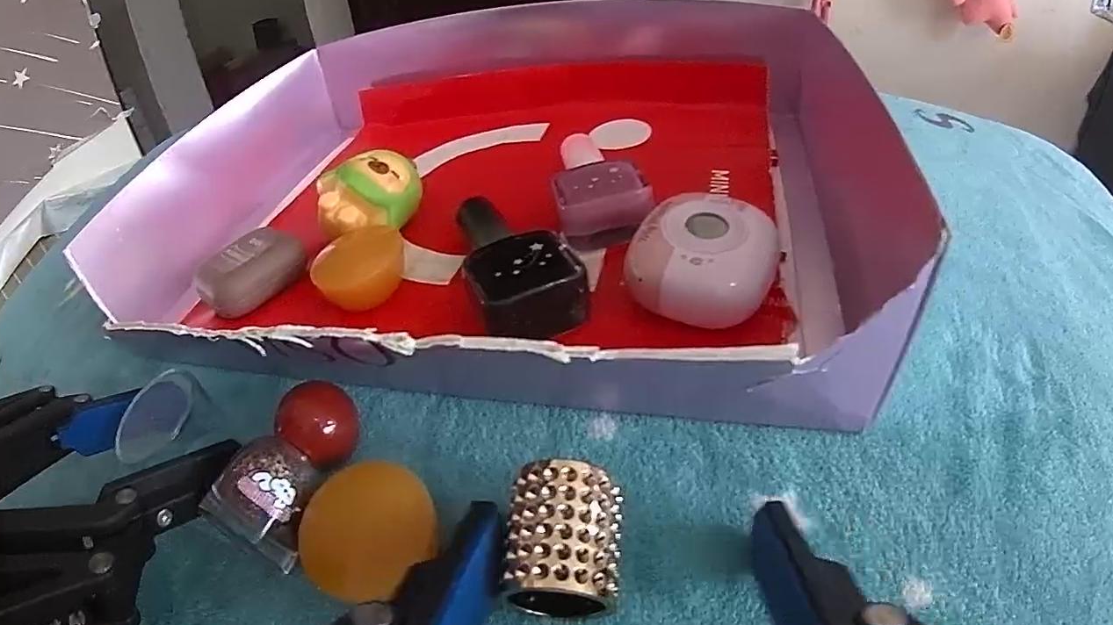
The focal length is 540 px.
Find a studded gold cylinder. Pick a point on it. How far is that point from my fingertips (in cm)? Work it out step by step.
Where the fingertips would meet: at (630, 524), depth ~ 12.9 cm
Studded gold cylinder: at (564, 540), depth ~ 10.4 cm
Forward = object depth - fingertip depth = 10.4 - 12.9 = -2.5 cm
Right of the fingertips ~ -1.3 cm
Down from the fingertips ~ -0.4 cm
Total distance = sqrt(forward**2 + right**2 + down**2) = sqrt((-2.5)**2 + (-1.3)**2 + (-0.4)**2) = 2.8 cm
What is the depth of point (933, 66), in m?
0.91
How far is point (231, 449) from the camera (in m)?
0.13
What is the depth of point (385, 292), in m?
0.17
